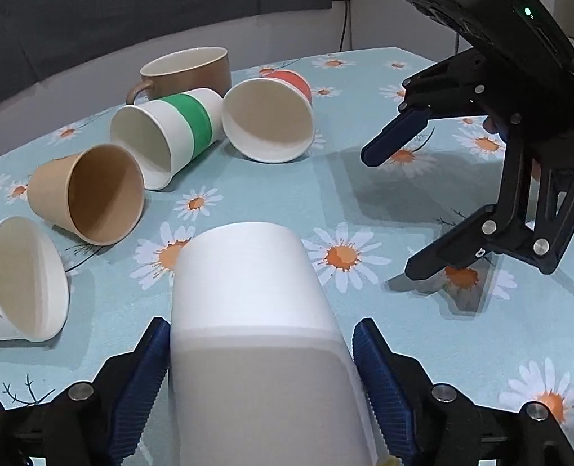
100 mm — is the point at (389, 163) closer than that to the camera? no
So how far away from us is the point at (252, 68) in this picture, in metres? Close to 0.495 m.
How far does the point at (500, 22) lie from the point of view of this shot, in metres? Depth: 0.089 m.
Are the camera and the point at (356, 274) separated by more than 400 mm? no
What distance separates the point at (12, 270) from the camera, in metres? Somewhere near 0.153 m.
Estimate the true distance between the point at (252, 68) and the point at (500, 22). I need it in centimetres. roughly 46.2 cm
